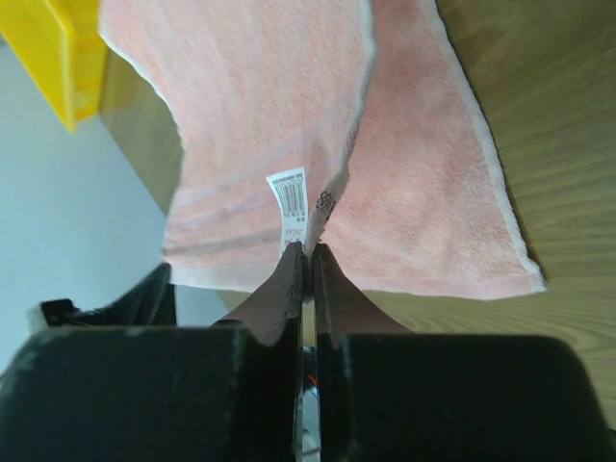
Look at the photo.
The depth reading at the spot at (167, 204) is 72.6 cm.
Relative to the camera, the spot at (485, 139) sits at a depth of 19.7 cm.
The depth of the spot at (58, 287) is 66.9 cm.
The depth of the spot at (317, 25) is 24.6 cm.
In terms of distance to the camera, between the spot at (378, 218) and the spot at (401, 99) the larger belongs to the spot at (378, 218).
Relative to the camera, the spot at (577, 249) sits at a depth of 19.3 cm.
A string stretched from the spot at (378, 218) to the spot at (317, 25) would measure 14.4 cm.
